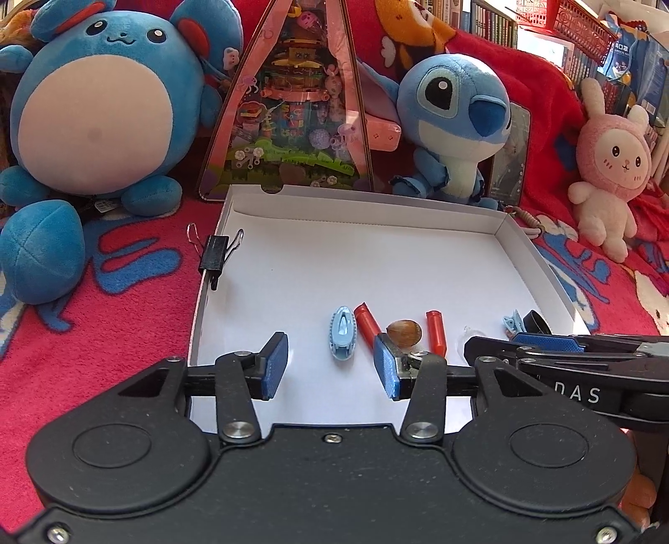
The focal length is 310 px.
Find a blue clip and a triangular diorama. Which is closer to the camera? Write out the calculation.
Blue clip: at (342, 325), depth ~ 19.9 cm
Triangular diorama: at (291, 121), depth ~ 27.6 cm
Compare the depths: 19.9 < 27.6
Closer: blue clip
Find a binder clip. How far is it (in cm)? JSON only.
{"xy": [217, 250], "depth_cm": 19.4}
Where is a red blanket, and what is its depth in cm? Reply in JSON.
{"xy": [128, 316], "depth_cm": 18.0}
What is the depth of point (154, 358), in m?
0.17
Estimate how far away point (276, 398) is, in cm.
16.5
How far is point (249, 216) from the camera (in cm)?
27.8
